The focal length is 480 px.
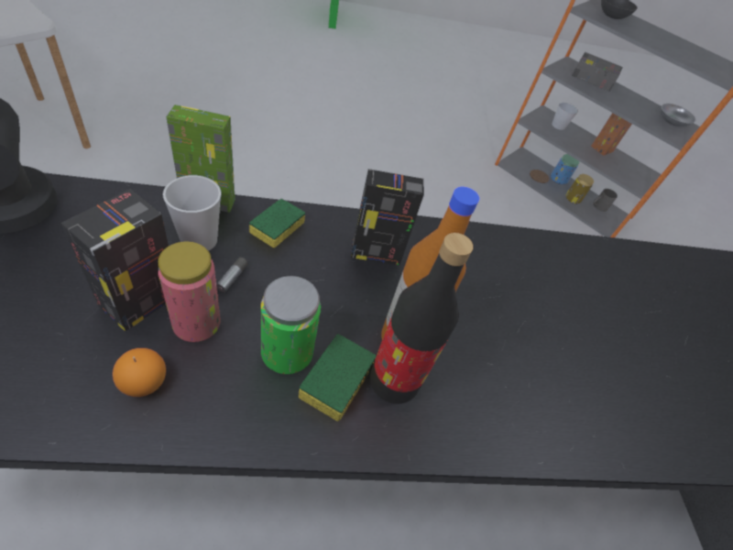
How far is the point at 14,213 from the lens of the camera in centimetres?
74.3

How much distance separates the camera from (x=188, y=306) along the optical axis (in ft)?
2.043

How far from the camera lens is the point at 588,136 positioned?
6.809ft

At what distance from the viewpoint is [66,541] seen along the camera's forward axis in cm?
105.5

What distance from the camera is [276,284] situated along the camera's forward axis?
2.004 feet

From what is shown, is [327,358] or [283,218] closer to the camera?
[327,358]

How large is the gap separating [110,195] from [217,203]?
250 mm

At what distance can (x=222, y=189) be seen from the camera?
0.828 m

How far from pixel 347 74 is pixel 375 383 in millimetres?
2217

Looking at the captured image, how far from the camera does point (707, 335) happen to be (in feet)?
2.885

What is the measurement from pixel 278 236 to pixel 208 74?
184.5cm

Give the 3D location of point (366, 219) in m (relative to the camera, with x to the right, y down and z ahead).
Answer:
(-0.001, -0.090, 0.777)

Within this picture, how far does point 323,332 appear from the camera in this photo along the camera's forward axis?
74.3 centimetres

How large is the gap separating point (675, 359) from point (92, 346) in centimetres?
93.4

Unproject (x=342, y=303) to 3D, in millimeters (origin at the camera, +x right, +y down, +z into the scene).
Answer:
(-40, 47, 784)

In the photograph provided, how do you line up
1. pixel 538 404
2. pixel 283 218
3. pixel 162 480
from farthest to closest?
pixel 162 480
pixel 283 218
pixel 538 404

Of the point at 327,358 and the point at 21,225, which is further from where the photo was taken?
the point at 21,225
